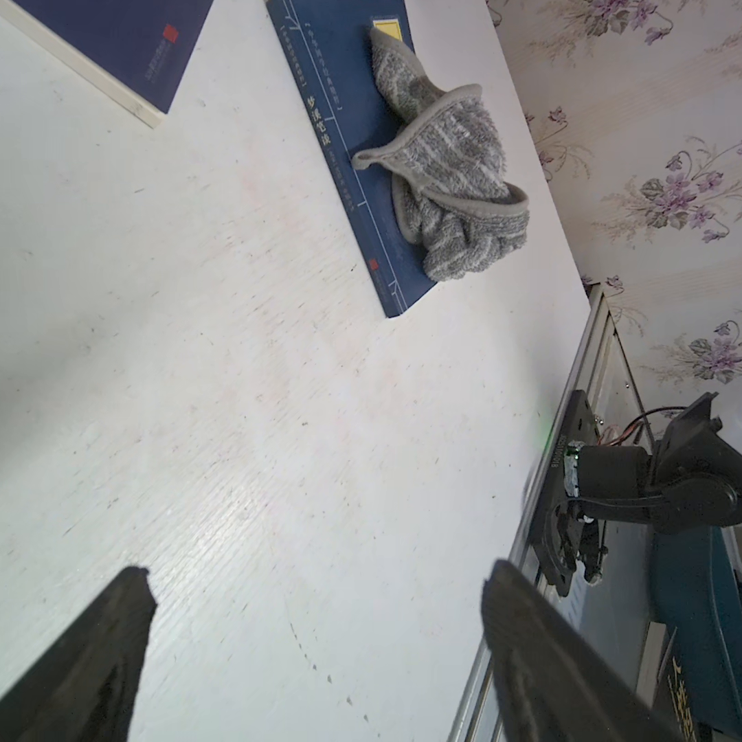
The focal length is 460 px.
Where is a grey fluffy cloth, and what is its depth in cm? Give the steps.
Location: (464, 214)
Edge pixels: (376, 29), (477, 271)
Apparent size = √((477 - 376)² + (271 - 29)²) = 262 px
Actual size ≈ 16.6 cm
Depth = focal length × actual size / apparent size = 460 × 16.6 / 262 = 29.1 cm
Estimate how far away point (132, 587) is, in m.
0.09
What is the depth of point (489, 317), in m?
0.40
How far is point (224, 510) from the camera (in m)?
0.20
